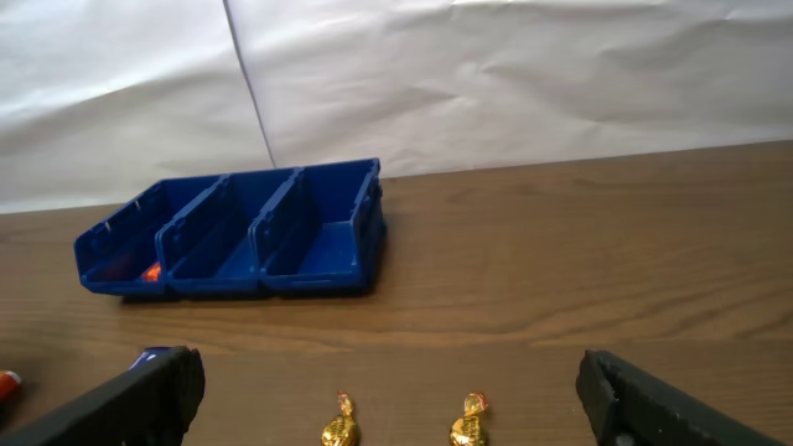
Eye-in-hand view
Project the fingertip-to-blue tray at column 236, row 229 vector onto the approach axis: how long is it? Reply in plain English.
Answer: Measured along the approach axis, the fingertips are short of the blue tray at column 236, row 229 by 362 mm.
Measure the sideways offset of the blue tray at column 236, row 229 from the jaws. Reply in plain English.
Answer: The sideways correction needed to align the end effector with the blue tray at column 236, row 229 is 202 mm to the left.
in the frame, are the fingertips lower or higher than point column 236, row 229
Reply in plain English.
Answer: In the frame, the fingertips appear lower than point column 236, row 229.
